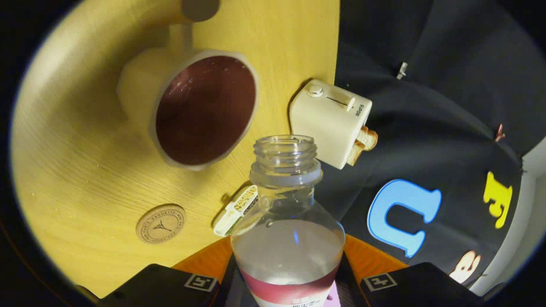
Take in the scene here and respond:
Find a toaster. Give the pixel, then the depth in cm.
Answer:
[330,122], 35.5 cm

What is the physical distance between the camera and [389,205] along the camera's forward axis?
58.2 centimetres

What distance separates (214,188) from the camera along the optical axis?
0.331 m

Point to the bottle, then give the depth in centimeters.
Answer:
(288,234), 8.7 centimeters

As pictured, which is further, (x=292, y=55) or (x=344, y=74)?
(x=344, y=74)

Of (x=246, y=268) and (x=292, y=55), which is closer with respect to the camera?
(x=246, y=268)

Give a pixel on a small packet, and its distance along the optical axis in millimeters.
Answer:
(236, 210), 400 millimeters

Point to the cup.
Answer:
(193, 104)

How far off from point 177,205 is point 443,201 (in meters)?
0.885

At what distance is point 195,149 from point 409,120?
0.922 meters

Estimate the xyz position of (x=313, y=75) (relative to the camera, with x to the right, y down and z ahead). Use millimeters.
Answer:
(98, -230, 446)

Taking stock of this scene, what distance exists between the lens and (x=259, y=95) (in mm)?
316

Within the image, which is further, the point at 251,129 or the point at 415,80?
the point at 415,80

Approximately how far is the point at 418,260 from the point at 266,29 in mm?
894

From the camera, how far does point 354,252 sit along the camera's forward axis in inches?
3.76

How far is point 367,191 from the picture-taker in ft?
2.055

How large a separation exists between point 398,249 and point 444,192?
1.128ft

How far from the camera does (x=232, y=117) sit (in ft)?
0.461

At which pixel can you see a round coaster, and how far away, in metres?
[160,224], 0.230 metres

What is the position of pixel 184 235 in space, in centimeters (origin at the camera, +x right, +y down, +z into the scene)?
(-17.2, 17.5, 30.4)

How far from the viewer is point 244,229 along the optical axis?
0.326 feet

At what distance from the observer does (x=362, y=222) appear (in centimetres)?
57.8

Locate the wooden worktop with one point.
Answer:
(89,128)
